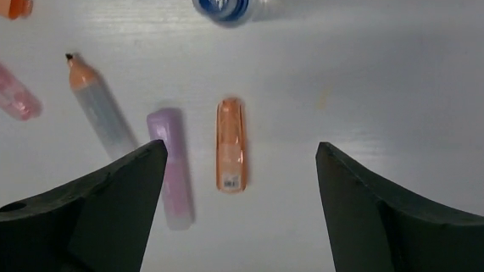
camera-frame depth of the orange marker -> around 11.2 in
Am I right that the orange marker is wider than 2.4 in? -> no
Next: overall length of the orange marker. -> around 3.4 in
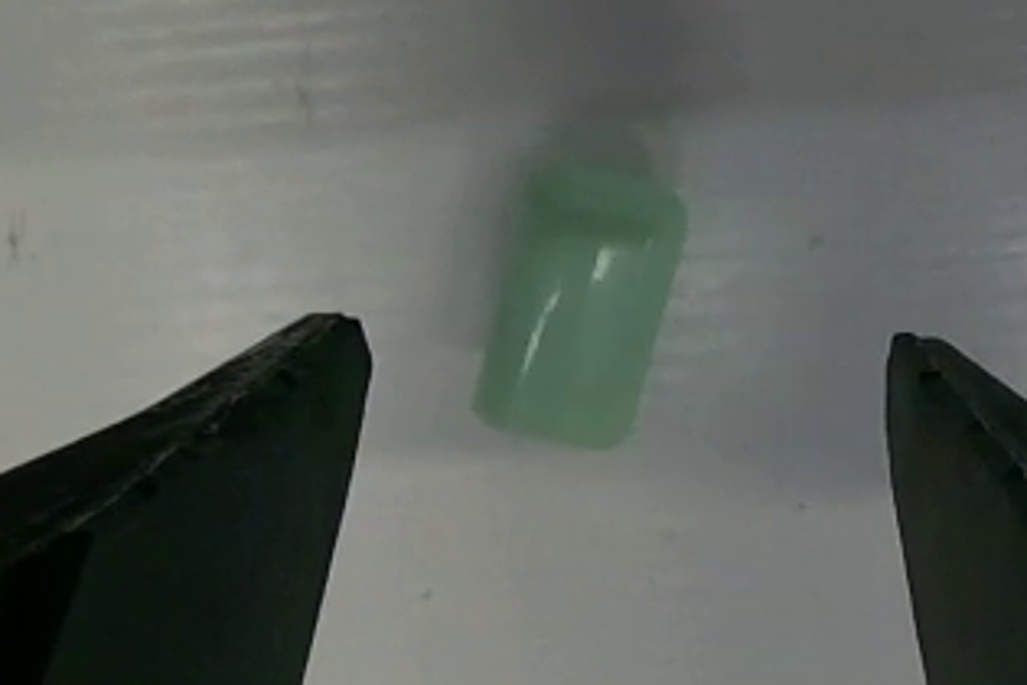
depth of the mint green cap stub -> around 7.2 in
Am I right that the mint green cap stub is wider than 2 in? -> no
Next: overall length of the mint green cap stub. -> around 1.7 in
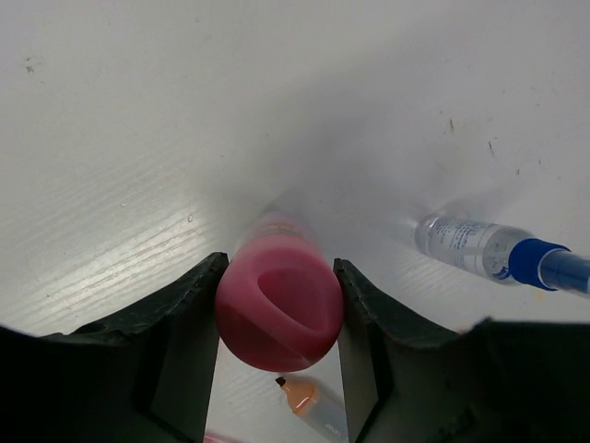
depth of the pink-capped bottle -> around 4.5 in
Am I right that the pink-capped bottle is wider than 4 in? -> no
